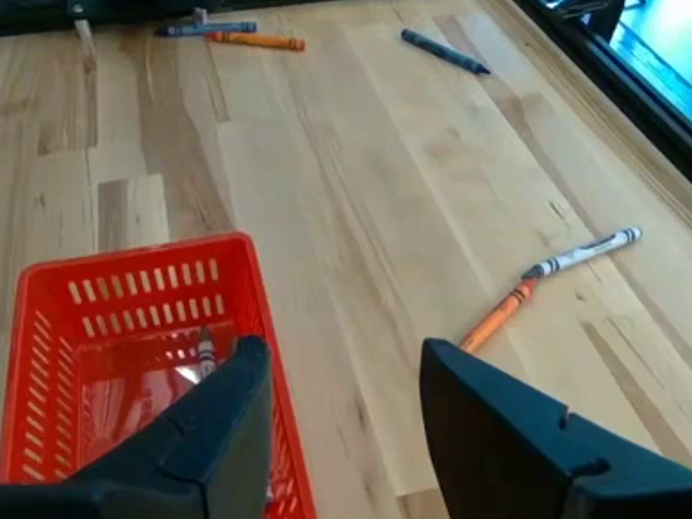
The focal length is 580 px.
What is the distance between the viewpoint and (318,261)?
0.36 m

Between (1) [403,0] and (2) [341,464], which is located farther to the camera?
(1) [403,0]

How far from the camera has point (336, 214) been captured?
0.38 m

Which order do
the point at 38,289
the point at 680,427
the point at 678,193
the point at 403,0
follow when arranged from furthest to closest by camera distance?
the point at 403,0, the point at 678,193, the point at 680,427, the point at 38,289

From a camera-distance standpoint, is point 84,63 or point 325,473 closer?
point 325,473

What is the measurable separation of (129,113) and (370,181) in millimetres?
199

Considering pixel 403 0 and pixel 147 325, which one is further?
pixel 403 0

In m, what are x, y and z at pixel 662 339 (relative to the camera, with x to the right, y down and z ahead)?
(0.178, 0.045, 0.338)

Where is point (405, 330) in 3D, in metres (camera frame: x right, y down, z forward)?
(0.033, 0.040, 0.329)

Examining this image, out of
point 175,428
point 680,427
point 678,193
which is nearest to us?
point 175,428

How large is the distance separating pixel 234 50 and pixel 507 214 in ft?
0.93

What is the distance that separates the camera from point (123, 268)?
0.918 feet

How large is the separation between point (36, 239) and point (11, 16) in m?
0.27

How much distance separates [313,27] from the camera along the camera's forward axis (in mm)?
539

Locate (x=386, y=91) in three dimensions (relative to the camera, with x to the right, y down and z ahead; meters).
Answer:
(0.032, -0.138, 0.479)

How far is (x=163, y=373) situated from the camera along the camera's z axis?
295mm

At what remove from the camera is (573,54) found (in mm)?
524

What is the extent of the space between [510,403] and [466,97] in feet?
1.43

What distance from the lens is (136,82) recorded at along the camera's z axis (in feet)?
1.53

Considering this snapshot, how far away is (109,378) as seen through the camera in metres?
0.29

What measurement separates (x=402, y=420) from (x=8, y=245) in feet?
0.86

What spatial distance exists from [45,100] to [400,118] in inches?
11.20

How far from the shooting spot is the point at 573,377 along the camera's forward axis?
0.32 meters
